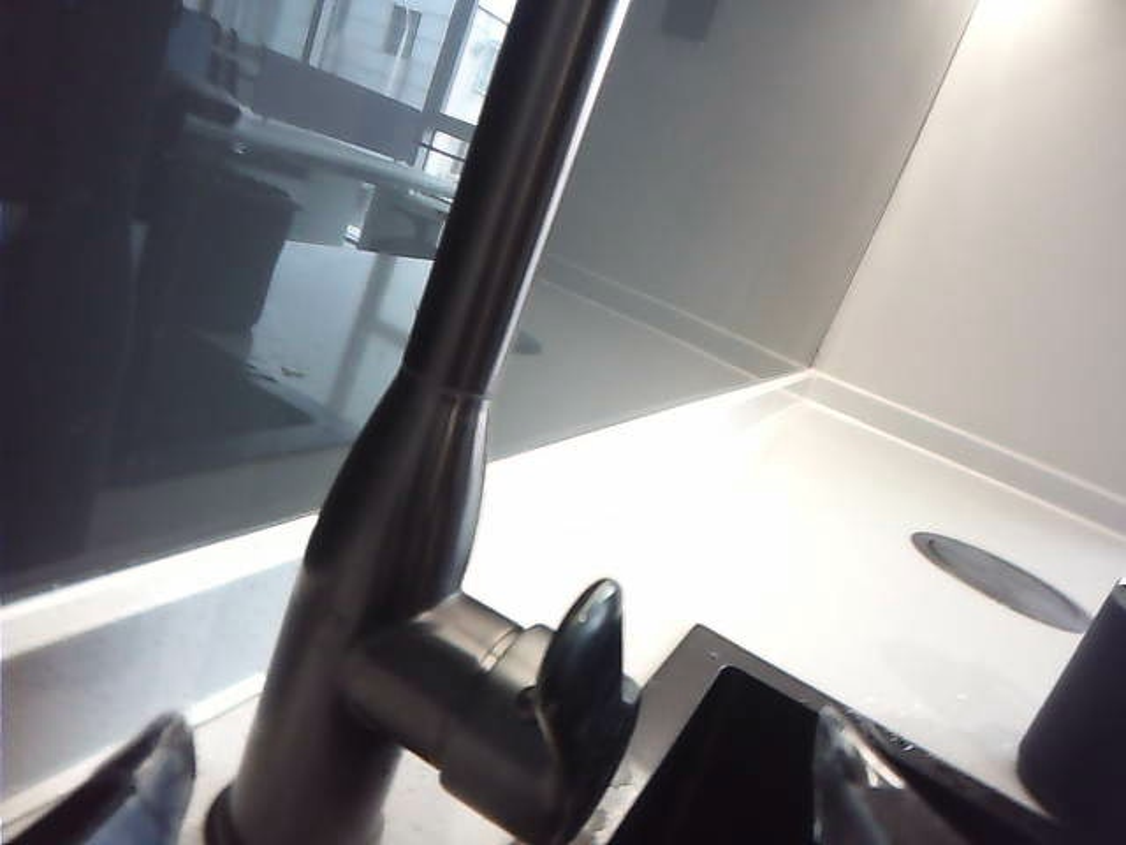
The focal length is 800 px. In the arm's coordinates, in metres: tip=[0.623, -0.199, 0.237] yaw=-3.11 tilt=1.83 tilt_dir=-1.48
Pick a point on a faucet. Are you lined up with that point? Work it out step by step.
Faucet: pixel (389, 664)
Where the gripper would land if lowered vertically: below the picture
Error right in the picture ≈ -0.023 m
Error up in the picture ≈ 0.089 m
Picture right, in the arm's axes = (cos(yaw), sin(yaw)) = (cos(-3.11), sin(-3.11)) = (-1.000, -0.032)
Picture up, in the arm's axes = (-sin(yaw), cos(yaw)) = (0.032, -1.000)
Move = error right × picture right + error up × picture up = -0.023 × (-1.000, -0.032) + 0.089 × (0.032, -1.000) = (0.026, -0.088) m
Target = tip + move = (0.623, -0.199) + (0.026, -0.088) = (0.649, -0.287) m
Distance to move = √(0.026² + (-0.088)²) = 0.092 m
Lined up (within 0.02 m)? 0.092 ≥ 0.02, so no
